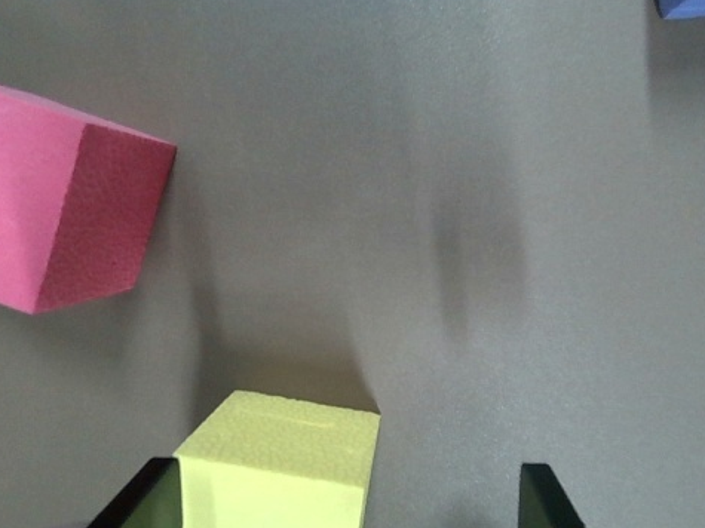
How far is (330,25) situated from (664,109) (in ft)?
0.409

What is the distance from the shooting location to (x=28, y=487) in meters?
0.245

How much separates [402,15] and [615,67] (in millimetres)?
79

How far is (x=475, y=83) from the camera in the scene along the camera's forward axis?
208mm

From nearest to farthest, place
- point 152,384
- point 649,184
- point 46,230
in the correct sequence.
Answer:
point 46,230
point 649,184
point 152,384

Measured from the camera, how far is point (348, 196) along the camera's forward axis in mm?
217

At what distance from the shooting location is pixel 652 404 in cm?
21.1

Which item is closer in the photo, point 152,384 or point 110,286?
point 110,286

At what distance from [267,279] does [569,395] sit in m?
0.124

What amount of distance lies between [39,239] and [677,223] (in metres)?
0.212

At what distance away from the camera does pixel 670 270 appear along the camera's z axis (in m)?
0.206

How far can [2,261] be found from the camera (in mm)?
171

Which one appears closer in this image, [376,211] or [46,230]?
[46,230]

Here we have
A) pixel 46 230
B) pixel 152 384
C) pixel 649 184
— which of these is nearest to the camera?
pixel 46 230

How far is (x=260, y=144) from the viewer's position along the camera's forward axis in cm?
21.9

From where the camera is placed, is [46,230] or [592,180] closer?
[46,230]

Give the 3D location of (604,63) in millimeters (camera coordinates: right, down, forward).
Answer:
(91, -72, 202)

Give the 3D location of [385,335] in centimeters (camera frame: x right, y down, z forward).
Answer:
(1.3, 2.8, 22.1)

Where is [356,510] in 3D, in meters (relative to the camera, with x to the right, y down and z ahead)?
(0.001, 0.071, 0.164)

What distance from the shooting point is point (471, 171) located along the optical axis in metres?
0.211

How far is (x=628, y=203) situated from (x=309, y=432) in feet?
0.463

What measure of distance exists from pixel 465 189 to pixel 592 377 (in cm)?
8.7

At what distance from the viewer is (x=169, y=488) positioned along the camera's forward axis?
0.146 metres
